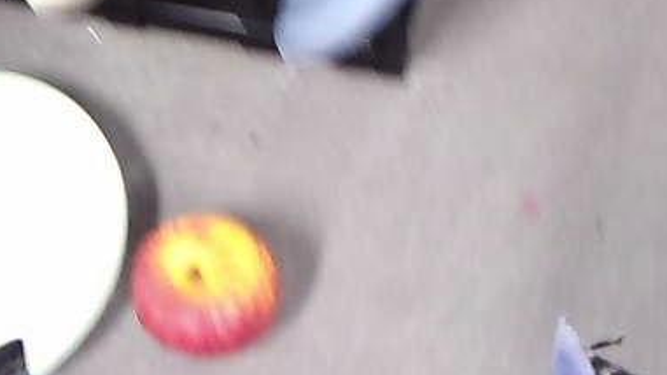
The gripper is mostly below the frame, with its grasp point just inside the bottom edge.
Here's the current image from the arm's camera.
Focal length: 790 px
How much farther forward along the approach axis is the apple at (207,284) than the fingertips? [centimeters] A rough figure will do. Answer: 22 centimeters
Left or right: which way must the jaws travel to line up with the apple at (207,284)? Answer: left
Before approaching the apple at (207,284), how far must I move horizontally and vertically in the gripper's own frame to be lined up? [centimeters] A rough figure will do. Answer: left 4 centimeters; down 10 centimeters
